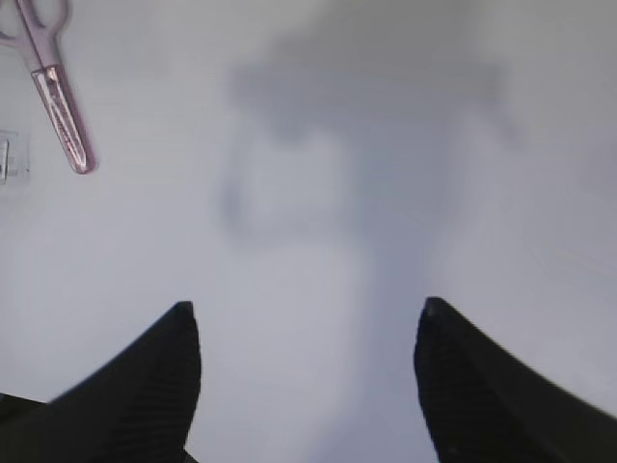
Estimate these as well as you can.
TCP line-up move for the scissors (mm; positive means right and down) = -166, -48
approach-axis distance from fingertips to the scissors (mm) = 222
